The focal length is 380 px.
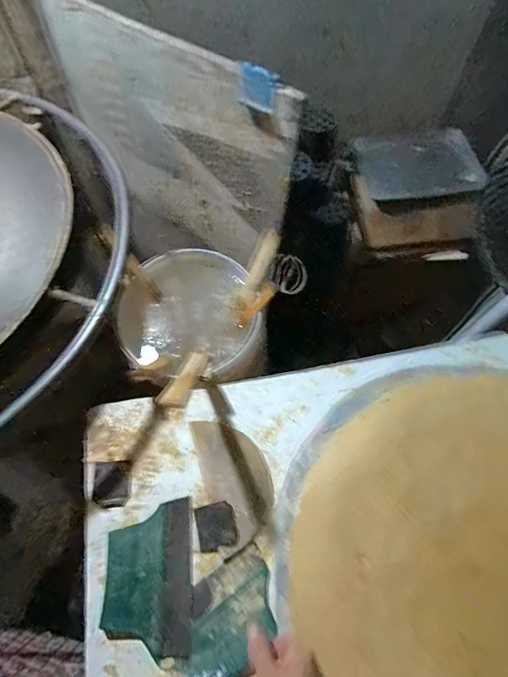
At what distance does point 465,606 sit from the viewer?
0.506 meters

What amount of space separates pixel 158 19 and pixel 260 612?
112.8 centimetres

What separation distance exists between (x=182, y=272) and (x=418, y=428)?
0.535 meters

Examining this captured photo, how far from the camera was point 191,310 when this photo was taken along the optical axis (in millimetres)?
779

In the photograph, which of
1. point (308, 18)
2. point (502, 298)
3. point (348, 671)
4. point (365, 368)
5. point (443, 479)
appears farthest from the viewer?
point (308, 18)

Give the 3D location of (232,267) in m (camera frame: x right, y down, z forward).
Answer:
(-0.045, -0.146, 0.780)

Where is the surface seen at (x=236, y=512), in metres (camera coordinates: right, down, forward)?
(-0.028, 0.273, 0.593)

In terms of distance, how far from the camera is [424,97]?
1.078 meters

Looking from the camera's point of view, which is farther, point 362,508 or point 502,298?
point 502,298

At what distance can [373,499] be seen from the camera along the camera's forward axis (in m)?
0.557

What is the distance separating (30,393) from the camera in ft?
1.637

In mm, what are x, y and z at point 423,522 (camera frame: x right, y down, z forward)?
(245, 265, 545)

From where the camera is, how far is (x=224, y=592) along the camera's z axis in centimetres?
54.9

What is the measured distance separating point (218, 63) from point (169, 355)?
1.663ft

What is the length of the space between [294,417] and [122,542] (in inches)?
13.06

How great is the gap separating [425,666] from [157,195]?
1.046 metres

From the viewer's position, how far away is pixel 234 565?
0.562 metres

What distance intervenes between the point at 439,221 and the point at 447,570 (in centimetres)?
83.9

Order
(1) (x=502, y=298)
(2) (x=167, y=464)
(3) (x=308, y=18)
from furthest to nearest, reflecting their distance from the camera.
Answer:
1. (3) (x=308, y=18)
2. (1) (x=502, y=298)
3. (2) (x=167, y=464)

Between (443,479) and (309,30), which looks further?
(309,30)

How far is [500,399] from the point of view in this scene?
0.629 metres

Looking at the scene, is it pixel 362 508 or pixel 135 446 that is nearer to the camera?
pixel 362 508

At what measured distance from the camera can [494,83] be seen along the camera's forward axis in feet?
3.409
